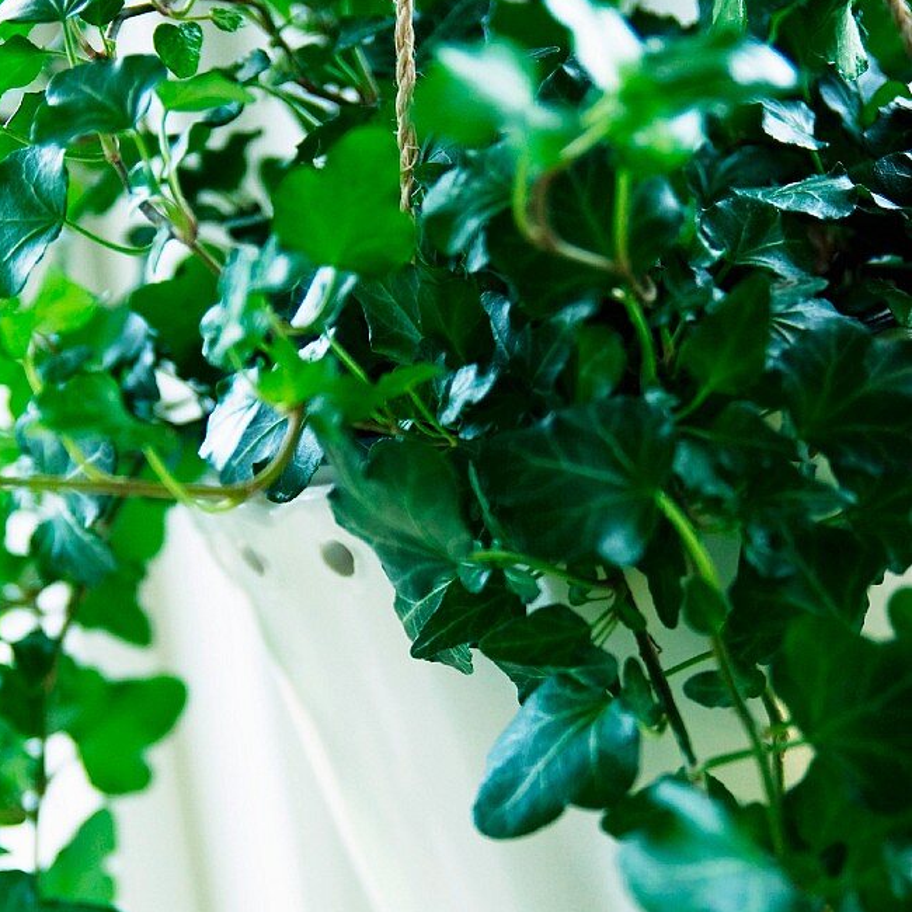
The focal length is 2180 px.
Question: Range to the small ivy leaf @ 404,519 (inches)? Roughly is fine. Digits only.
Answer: 21

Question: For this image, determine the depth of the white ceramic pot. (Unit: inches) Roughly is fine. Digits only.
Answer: 25

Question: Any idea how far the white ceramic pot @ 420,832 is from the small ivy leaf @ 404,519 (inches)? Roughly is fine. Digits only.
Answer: 5

